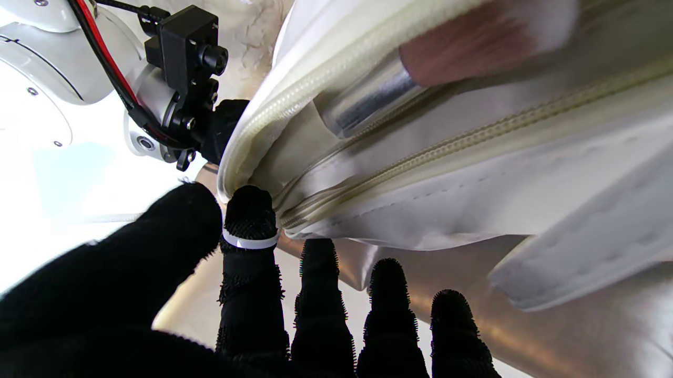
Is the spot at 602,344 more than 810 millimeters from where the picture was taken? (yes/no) no
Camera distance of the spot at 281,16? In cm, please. 26.1 centimeters
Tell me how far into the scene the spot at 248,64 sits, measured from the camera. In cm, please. 37.1 centimeters
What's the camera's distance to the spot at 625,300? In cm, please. 34.0 centimeters
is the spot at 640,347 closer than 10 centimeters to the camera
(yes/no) no
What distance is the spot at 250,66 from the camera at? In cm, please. 37.5 centimeters
